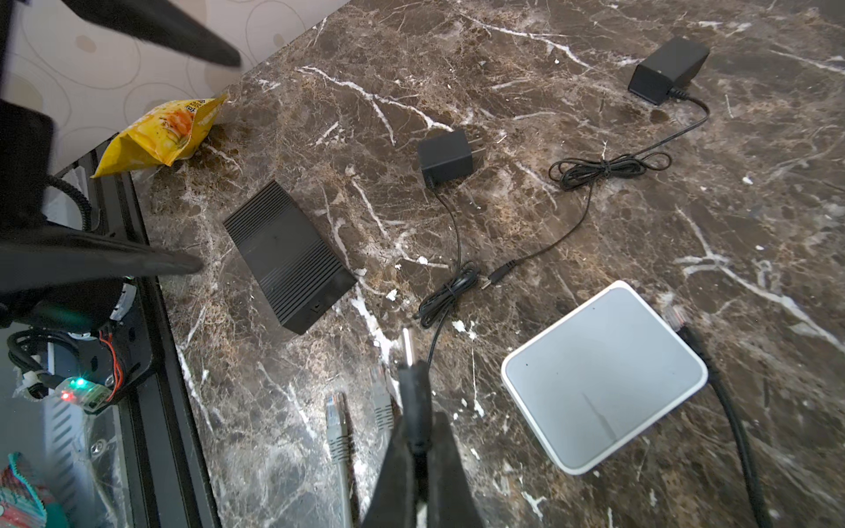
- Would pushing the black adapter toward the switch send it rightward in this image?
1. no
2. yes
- 1
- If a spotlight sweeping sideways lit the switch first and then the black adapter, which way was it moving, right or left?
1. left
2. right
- 2
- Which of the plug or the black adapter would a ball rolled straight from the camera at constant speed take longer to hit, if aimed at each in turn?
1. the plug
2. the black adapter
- 2
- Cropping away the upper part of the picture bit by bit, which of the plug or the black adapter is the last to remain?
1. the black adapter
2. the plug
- 2
